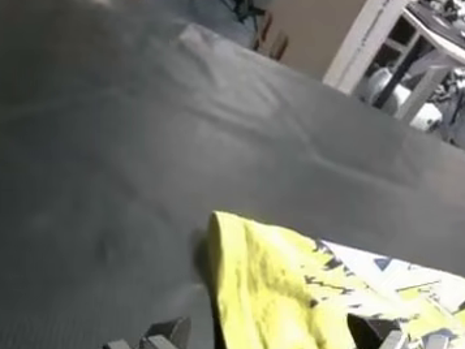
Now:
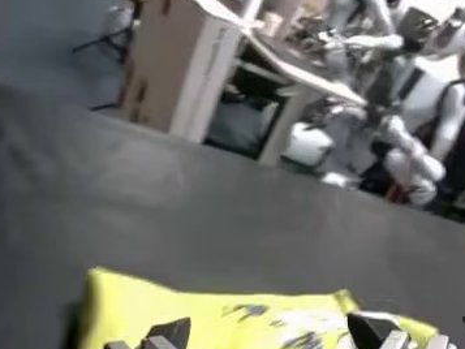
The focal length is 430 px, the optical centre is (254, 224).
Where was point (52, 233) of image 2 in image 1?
[348, 204]
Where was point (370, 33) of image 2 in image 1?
out of view
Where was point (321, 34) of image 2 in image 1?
out of view
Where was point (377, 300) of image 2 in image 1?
out of view
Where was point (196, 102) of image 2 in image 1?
[347, 67]
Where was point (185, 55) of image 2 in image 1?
[345, 18]
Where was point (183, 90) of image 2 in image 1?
[337, 54]
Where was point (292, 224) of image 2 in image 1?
out of view
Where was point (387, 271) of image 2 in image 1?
out of view
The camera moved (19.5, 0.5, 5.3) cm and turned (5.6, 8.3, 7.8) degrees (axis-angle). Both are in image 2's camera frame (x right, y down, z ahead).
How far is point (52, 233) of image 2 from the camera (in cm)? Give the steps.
Match in image 1: (348, 204)
Lens distortion: small
Corrected for the turn = (348, 204) rotated by (-5.6, -8.3, -7.8) degrees = (284, 238)
Disparity in x = 284 - 52 = 232 px
Pixels from centre = 284 - 254 = 30 px
Depth = (focal length × move right - pixels from centre × move ahead) / disparity = (430 × 19.5 - 30 × 5.3) / 232 = (8385 - 159) / 232 = 8226 / 232 = 35.5 cm
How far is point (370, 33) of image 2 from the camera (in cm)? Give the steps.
Match in image 1: out of view, so can't triangulate
Estimated depth ≈ 274.0 cm
